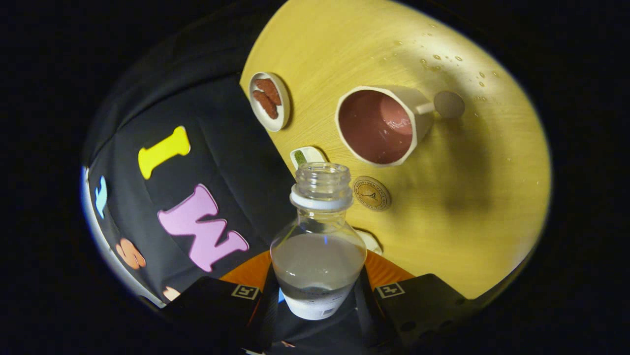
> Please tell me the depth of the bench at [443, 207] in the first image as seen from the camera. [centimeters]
21.5 centimeters
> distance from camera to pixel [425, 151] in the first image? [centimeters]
19.4 centimeters
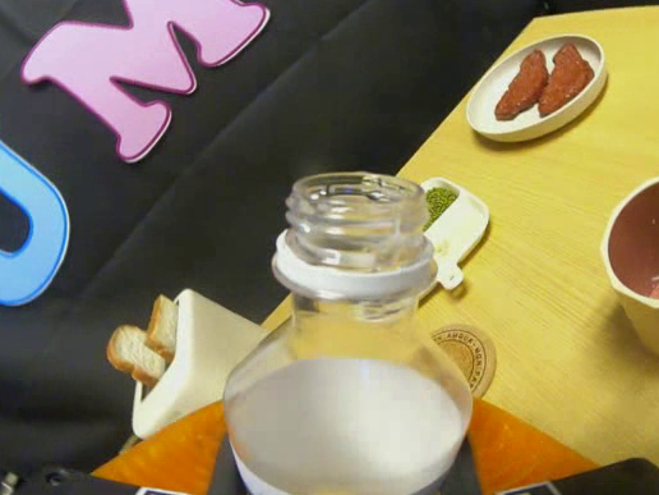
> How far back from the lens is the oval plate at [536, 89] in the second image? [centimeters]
46.3 centimeters
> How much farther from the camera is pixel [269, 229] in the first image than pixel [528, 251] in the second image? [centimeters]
27.1 centimeters
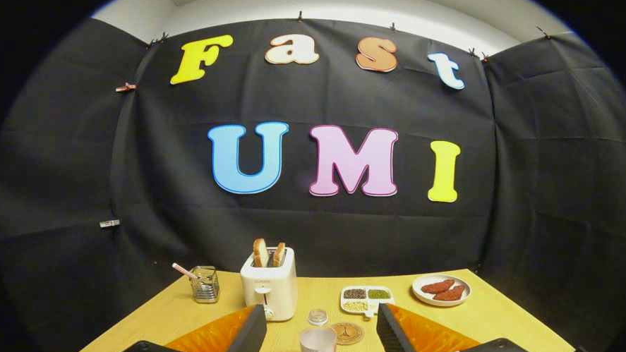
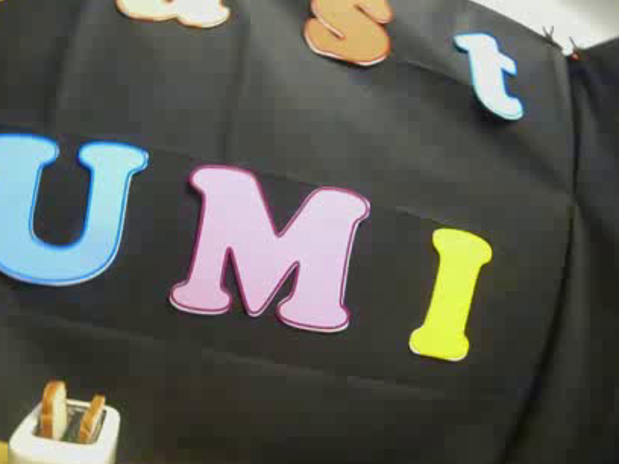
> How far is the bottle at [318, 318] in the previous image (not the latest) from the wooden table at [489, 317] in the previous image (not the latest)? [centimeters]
51.1 centimeters
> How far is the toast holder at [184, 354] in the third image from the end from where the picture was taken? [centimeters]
31.8 centimeters
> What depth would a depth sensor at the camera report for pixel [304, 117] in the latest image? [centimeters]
97.7 centimeters
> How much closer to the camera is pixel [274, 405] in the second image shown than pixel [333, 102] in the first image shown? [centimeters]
17.4 centimeters
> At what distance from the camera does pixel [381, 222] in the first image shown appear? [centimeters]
37.4 centimeters
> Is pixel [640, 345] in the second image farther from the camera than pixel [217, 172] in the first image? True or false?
False
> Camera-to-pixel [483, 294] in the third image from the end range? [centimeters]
34.9 centimeters
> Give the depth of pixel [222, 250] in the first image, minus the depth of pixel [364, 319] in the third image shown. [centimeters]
7.1 centimeters
